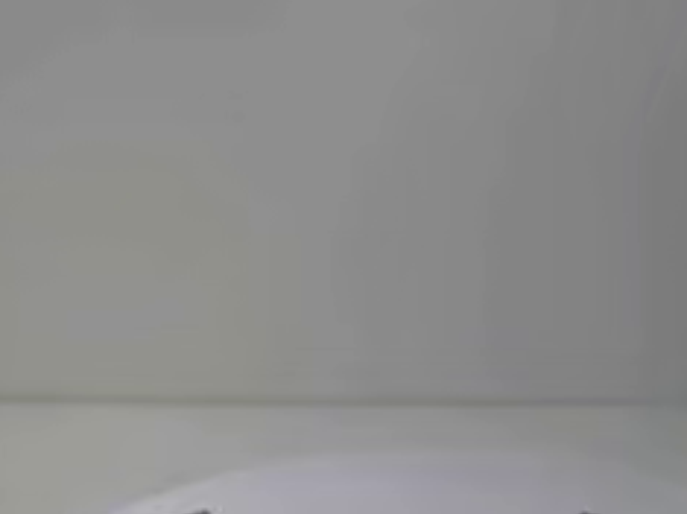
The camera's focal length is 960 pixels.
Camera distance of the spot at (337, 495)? about 0.440 m
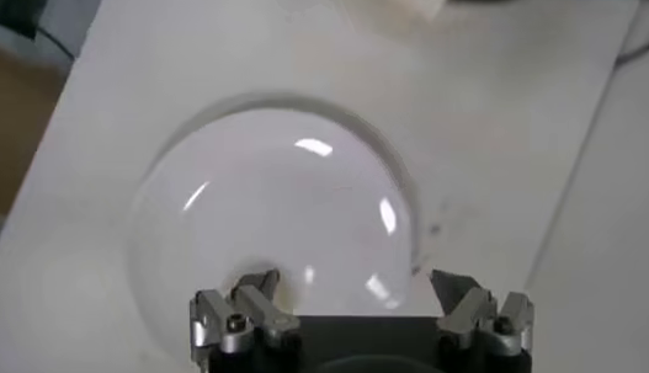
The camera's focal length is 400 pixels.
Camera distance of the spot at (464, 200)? about 0.492 m
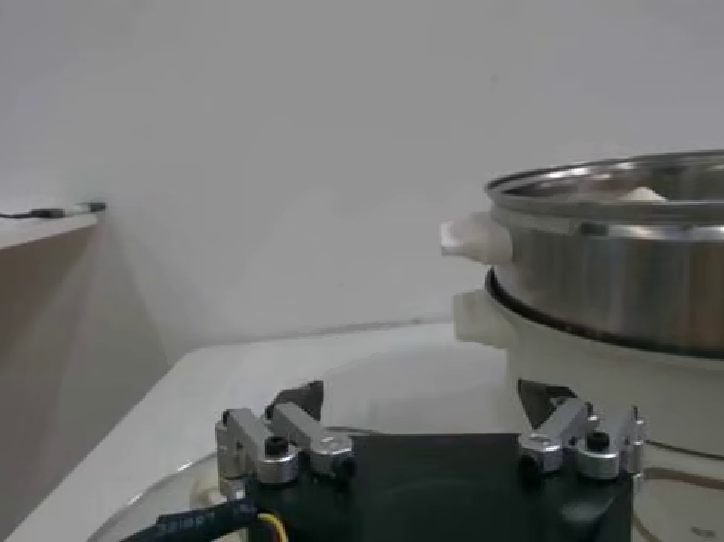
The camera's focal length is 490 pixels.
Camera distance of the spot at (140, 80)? about 0.632 m
